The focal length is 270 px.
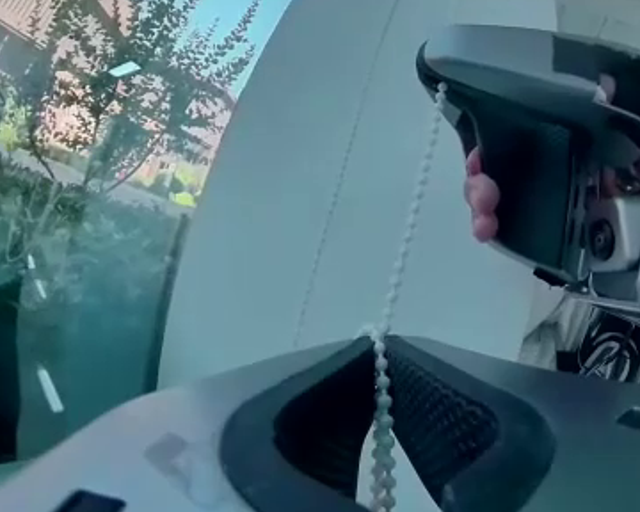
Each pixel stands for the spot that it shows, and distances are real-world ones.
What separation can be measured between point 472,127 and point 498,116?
18 mm

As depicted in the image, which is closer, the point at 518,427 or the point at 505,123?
the point at 518,427

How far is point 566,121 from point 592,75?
0.022m

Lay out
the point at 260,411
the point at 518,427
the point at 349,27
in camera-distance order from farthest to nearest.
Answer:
the point at 349,27 → the point at 260,411 → the point at 518,427

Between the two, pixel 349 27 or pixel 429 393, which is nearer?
pixel 429 393

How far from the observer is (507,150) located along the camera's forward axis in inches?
4.02

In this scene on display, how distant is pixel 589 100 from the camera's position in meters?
0.058

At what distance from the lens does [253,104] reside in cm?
31.4

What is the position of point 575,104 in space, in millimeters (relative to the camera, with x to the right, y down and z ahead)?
(95, -55, 62)

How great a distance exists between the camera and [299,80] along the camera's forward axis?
11.37 inches

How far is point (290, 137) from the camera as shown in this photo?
292mm

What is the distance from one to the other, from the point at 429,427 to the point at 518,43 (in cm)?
15.0

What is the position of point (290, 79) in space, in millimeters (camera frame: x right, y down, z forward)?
(-44, -219, 294)

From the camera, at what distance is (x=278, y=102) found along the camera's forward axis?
299 mm

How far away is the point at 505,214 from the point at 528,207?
12 mm

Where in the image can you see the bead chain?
[383,418]

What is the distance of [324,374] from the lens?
8.4cm

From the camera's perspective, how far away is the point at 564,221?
0.096m
